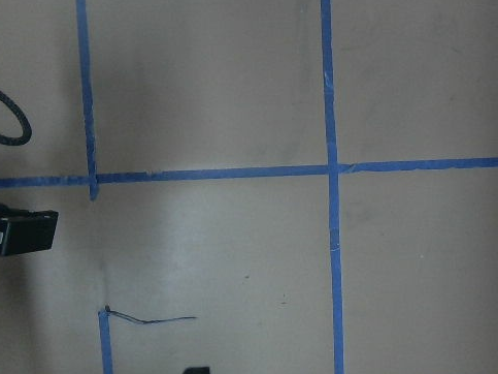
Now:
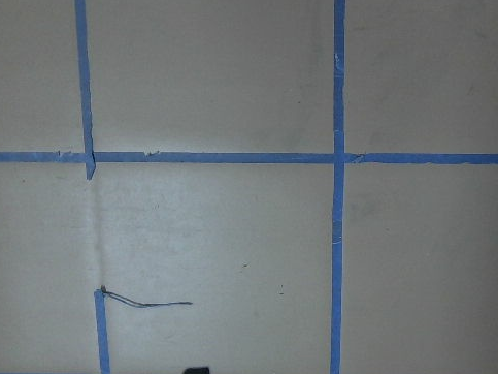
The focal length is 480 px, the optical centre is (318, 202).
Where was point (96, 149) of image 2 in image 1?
[99, 171]
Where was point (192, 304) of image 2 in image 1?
[196, 318]
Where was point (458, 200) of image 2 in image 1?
[447, 203]
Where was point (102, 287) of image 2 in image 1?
[106, 307]
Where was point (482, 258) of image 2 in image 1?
[473, 258]
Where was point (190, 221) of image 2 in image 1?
[192, 236]
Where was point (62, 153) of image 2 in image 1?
[66, 177]
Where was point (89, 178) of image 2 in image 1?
[92, 199]
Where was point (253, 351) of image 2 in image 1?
[257, 363]
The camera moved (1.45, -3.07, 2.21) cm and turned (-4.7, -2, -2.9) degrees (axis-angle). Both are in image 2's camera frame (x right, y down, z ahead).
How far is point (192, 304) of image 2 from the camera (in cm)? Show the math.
In image 1: (196, 318)
Lens distortion: small
Without the rotation = (196, 318) rotated by (4.7, 2, 2.9) degrees = (211, 271)
Shift in y = 271 - 304 = -33 px
Pixels from centre = 271 - 202 = 69 px
Depth = (focal length · move down - pixels from centre · move ahead) / shift = (480 · (-3.07) - 69 · 2.21) / (-33) = (-1473.6 - 152.49) / (-33) = -1626.09 / (-33) = 49.3 cm
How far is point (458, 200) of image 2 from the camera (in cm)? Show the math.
In image 1: (447, 203)
Lens distortion: small
Without the rotation = (447, 203) rotated by (4.7, 2, 2.9) degrees = (466, 170)
Shift in y = 170 - 200 = -30 px
Pixels from centre = 170 - 202 = -32 px
Depth = (focal length · move down - pixels from centre · move ahead) / shift = (480 · (-3.07) - (-32) · 2.21) / (-30) = (-1473.6 - (-70.72)) / (-30) = -1402.88 / (-30) = 46.8 cm
